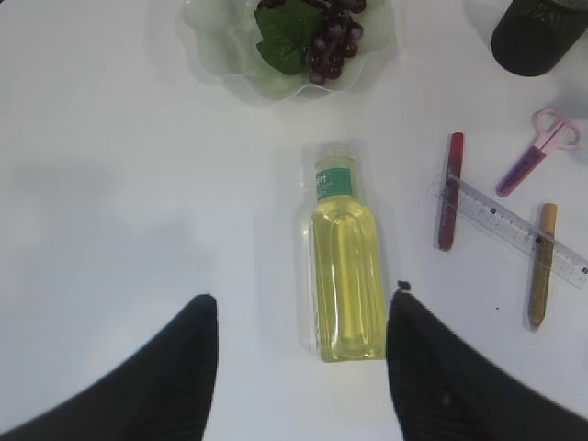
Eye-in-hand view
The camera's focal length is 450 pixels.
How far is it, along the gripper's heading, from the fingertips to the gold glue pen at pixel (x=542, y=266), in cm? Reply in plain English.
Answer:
Ignoring sideways offset, the gold glue pen at pixel (x=542, y=266) is ahead of the fingertips along the tool axis by 29.2 cm.
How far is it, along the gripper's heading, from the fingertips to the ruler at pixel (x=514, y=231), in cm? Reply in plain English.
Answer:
Ignoring sideways offset, the ruler at pixel (x=514, y=231) is ahead of the fingertips along the tool axis by 31.9 cm.
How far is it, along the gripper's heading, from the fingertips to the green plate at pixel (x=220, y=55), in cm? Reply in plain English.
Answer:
Ignoring sideways offset, the green plate at pixel (x=220, y=55) is ahead of the fingertips along the tool axis by 41.1 cm.
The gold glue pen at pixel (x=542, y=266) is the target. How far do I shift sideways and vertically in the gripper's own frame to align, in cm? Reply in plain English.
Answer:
Aligning the claw with the gold glue pen at pixel (x=542, y=266) in the gripper frame takes 23.6 cm to the right and 14.1 cm down.
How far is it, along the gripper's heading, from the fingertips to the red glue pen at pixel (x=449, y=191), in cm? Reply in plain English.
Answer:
Ignoring sideways offset, the red glue pen at pixel (x=449, y=191) is ahead of the fingertips along the tool axis by 34.0 cm.
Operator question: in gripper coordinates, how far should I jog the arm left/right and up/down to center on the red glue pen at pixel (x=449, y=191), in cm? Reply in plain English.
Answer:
To line the gripper up with the red glue pen at pixel (x=449, y=191) in its own frame, it should move 15.5 cm to the right and 8.1 cm down.
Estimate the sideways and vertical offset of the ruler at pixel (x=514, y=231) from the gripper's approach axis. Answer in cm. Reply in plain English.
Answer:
The alignment correction needed for the ruler at pixel (x=514, y=231) in the gripper's frame is 21.6 cm to the right and 11.6 cm down.
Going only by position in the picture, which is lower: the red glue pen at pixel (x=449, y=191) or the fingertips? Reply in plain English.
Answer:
The fingertips are lower in the picture.
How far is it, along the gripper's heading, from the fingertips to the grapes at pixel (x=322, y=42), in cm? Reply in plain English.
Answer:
Ignoring sideways offset, the grapes at pixel (x=322, y=42) is ahead of the fingertips along the tool axis by 40.6 cm.
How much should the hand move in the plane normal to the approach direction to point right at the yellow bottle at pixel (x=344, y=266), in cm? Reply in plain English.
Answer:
The sideways and vertical offset from the gripper's axis to the yellow bottle at pixel (x=344, y=266) is 4.0 cm to the right and 11.9 cm down.
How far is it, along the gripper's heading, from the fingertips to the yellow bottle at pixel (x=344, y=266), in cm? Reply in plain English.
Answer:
Ignoring sideways offset, the yellow bottle at pixel (x=344, y=266) is ahead of the fingertips along the tool axis by 24.8 cm.
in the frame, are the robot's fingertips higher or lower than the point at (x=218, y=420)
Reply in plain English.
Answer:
In the frame, the robot's fingertips appear higher than the point at (x=218, y=420).
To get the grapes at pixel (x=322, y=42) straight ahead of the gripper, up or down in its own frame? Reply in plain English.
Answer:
For pointing at the grapes at pixel (x=322, y=42), the required vertical shift in the end effector's frame is up.
